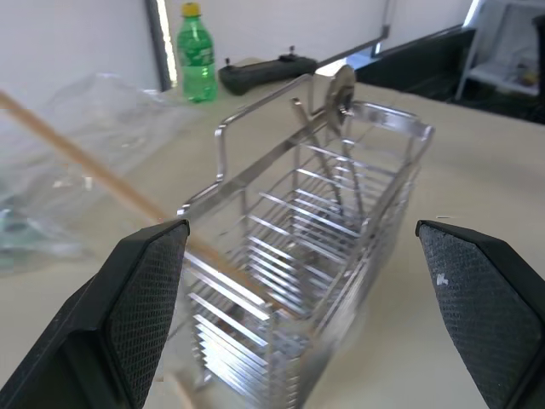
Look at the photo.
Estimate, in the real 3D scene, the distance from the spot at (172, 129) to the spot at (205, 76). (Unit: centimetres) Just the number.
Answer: 16
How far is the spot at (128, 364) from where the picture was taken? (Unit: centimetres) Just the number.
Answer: 6
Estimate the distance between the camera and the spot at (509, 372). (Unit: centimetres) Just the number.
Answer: 6
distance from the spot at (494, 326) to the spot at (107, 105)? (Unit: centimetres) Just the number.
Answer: 57
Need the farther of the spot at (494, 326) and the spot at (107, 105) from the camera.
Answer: spot at (107, 105)
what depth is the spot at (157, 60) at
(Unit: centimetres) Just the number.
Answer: 85
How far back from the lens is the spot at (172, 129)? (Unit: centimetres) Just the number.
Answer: 50
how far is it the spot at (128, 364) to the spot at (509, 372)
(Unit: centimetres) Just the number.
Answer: 7
